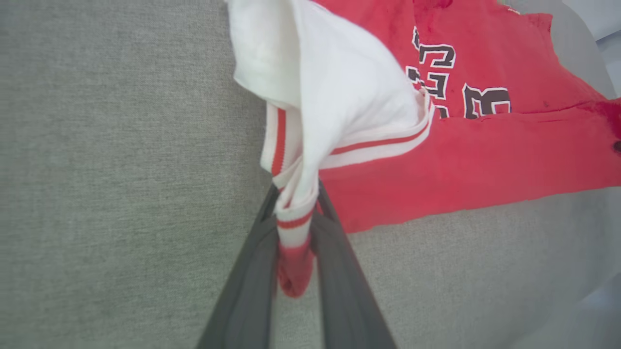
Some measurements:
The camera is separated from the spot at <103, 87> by 5 in.
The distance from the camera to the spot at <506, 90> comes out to 10 in.
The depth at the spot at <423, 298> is 7 in.
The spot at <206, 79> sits 6 in from the camera.
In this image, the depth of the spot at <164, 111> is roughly 6 in.
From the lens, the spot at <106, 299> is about 5 in away.
